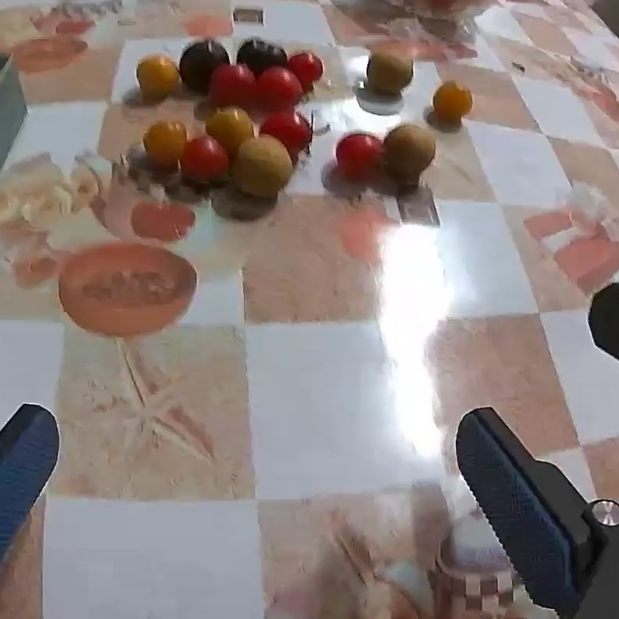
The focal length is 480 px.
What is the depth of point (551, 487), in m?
0.07
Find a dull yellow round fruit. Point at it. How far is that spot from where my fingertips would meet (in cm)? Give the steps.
Where the fingertips would meet: pixel (254, 396), depth ~ 13.1 cm
Dull yellow round fruit: pixel (265, 166), depth ~ 19.0 cm
Ahead = object depth - fingertip depth = 19.0 - 13.1 = 5.9 cm
Right of the fingertips ~ 0.4 cm
Down from the fingertips ~ -7.7 cm
Total distance = sqrt(ahead**2 + right**2 + down**2) = sqrt(5.9**2 + 0.4**2 + (-7.7)**2) = 9.7 cm
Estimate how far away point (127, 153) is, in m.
0.21
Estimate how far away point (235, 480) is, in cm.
14.1
